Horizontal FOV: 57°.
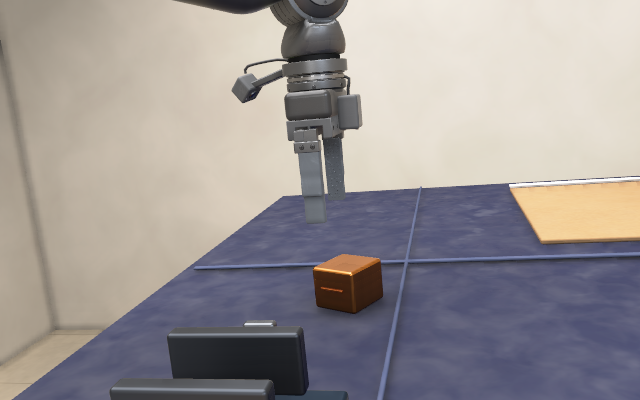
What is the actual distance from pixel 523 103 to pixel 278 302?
172.8 centimetres

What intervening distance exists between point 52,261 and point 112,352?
2333mm

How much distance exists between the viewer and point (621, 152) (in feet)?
6.967

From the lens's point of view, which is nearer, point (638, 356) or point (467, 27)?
point (638, 356)

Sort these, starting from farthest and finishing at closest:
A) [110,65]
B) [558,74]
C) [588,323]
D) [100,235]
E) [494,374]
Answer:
[100,235] > [110,65] > [558,74] > [588,323] > [494,374]

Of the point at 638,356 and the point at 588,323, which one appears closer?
the point at 638,356

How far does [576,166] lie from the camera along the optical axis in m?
2.164

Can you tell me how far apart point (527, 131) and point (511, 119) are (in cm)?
7.3

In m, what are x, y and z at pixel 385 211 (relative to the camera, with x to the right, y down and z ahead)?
(0.126, 0.022, 1.132)

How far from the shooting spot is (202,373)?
404 millimetres

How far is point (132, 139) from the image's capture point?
2496mm

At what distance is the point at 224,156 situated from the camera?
242.9 centimetres

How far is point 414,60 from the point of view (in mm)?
2202

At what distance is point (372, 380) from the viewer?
493 millimetres

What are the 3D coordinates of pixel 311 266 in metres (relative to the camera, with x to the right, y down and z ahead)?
(-0.012, 0.092, 0.817)

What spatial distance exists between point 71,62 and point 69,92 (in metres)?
0.126

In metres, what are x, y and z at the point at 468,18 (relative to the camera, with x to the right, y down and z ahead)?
(0.538, -0.658, 2.135)

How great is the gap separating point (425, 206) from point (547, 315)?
0.564 meters

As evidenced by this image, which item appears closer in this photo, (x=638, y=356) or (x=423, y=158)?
(x=638, y=356)

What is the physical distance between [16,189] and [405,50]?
1.761 metres

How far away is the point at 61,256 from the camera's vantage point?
268.2cm

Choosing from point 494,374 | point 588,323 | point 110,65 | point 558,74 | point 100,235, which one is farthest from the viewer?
point 100,235

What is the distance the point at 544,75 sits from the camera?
212.3 centimetres
